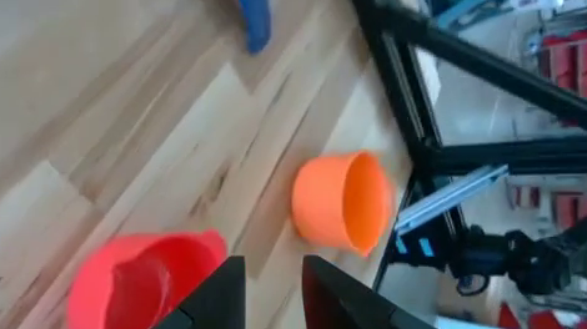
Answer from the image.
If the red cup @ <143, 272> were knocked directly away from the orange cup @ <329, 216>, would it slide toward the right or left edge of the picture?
left
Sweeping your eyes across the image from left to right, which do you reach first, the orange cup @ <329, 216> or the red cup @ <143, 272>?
the red cup
